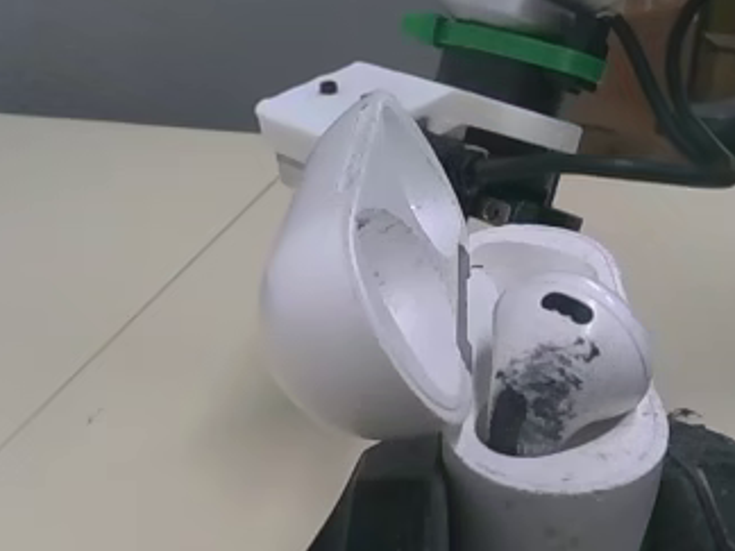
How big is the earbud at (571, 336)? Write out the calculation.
Physical span ≈ 1.5 cm
Edges: (568, 444), (573, 274)
Span in the image = √((573 - 568)² + (444 - 274)²) = 170 px
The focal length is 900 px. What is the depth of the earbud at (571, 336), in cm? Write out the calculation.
Distance = focal length · physical span / span in the image = 900 · 1.5 / 170 = 7.9 cm
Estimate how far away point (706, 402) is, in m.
0.372
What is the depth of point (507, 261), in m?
0.091
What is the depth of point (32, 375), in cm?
36.0
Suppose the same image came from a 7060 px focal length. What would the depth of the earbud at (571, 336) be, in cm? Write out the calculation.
Distance = focal length · physical span / span in the image = 7060 · 1.5 / 170 = 62.3 cm
